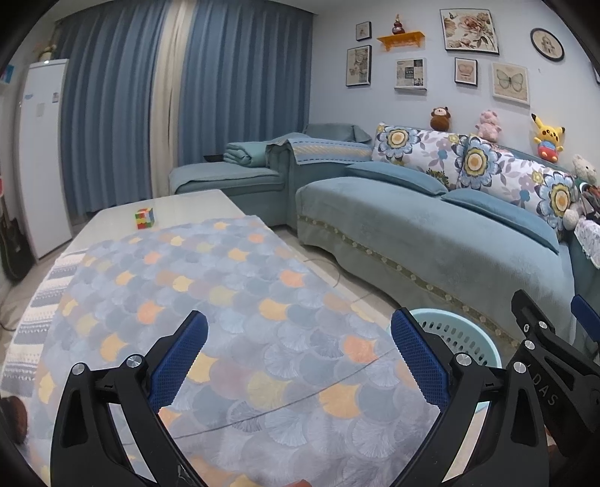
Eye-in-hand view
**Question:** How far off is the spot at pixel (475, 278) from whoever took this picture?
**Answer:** The spot at pixel (475, 278) sits about 2.0 feet away.

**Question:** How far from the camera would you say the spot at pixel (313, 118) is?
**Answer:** It's 7.9 feet away.

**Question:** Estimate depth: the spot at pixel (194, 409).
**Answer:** Approximately 0.6 feet.

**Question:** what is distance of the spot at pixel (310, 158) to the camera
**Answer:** Around 4.3 feet.

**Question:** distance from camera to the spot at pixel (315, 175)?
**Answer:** Approximately 4.5 feet.

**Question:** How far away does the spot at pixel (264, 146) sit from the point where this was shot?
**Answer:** The spot at pixel (264, 146) sits about 5.3 feet away.

